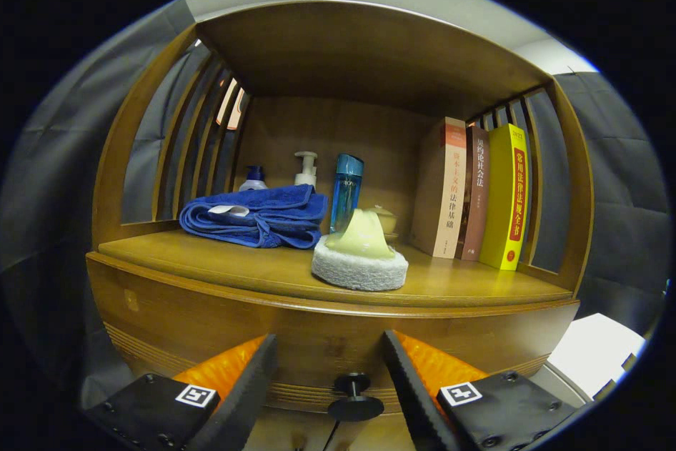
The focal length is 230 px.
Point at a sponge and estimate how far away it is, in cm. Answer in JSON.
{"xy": [359, 273], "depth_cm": 17.0}
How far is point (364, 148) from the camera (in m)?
0.495
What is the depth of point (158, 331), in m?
0.145
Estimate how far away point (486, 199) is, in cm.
33.6
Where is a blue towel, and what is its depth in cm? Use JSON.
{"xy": [283, 219], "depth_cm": 26.9}
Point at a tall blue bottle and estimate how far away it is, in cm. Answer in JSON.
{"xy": [349, 166], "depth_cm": 43.1}
